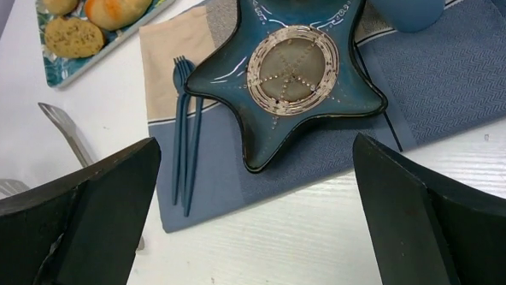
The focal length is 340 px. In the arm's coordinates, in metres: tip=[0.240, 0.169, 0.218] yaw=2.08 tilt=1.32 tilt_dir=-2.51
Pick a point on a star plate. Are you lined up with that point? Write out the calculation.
Star plate: at (285, 71)
Spot straight below the gripper: (350, 200)
Error right in the image ≈ -0.052 m
Error up in the image ≈ 0.137 m
Image right, in the arm's axes = (cos(yaw), sin(yaw)) = (cos(2.08), sin(2.08)) = (-0.487, 0.873)
Image up, in the arm's axes = (-sin(yaw), cos(yaw)) = (-0.873, -0.487)
Move = error right × image right + error up × image up = -0.052 × (-0.487, 0.873) + 0.137 × (-0.873, -0.487) = (-0.094, -0.112) m
New position = tip + move = (0.240, 0.169) + (-0.094, -0.112) = (0.146, 0.057) m
Distance to move = √((-0.094)² + (-0.112)²) = 0.146 m
Lined up (within 0.02 m)? 0.146 ≥ 0.02, so no
